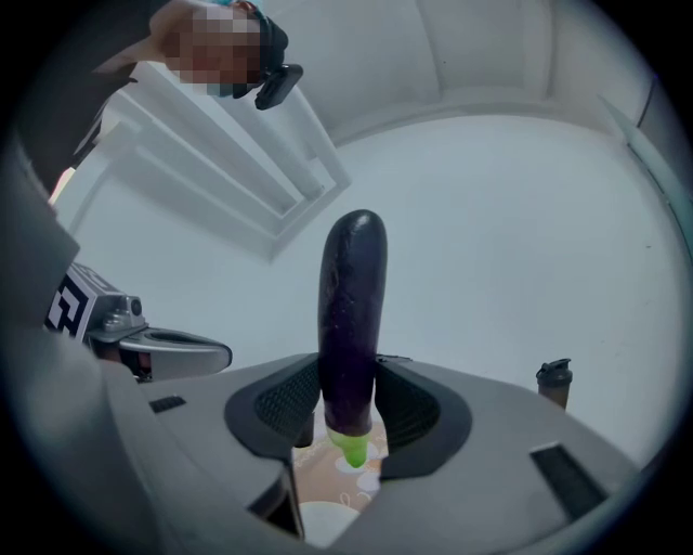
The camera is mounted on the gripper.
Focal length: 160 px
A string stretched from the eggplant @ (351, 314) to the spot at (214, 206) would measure 934 millimetres.
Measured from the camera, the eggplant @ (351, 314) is 94 millimetres away.
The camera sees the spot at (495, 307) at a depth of 423 millimetres.
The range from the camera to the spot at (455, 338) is 454 millimetres.
